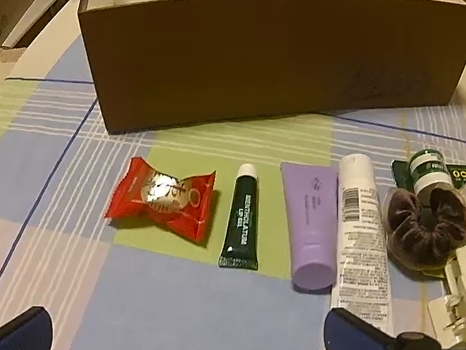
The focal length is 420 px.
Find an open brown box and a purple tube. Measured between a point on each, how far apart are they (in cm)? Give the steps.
Open brown box: pixel (271, 75), depth ≈ 32.7 cm
Purple tube: pixel (308, 224), depth ≈ 26.3 cm
Offset across the image ≈ 12.0 cm
Depth offset = 32.7 - 26.3 = 6.4 cm
Total distance = √(offset across the image² + depth offset²) = √(12.0² + 6.4²) = 13.6 cm
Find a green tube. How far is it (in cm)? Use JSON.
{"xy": [241, 218], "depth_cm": 28.3}
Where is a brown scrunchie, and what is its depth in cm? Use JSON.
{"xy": [426, 224], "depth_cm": 25.1}
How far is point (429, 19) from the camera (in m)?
0.288
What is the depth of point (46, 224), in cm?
29.5
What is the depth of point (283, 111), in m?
0.358
